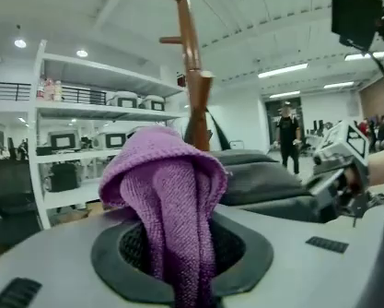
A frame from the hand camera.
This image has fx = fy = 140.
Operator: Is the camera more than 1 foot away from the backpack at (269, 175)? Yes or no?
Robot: no
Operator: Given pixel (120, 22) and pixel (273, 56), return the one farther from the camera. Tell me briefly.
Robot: That's pixel (273, 56).
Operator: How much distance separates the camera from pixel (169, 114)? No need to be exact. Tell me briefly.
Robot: Pixel (169, 114) sits about 6 feet away.
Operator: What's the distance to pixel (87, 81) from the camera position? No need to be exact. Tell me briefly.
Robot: 4 feet or so.
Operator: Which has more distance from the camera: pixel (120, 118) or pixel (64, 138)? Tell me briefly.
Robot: Pixel (120, 118) is more distant.
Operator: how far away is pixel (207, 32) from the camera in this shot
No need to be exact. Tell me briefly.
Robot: About 6 feet.
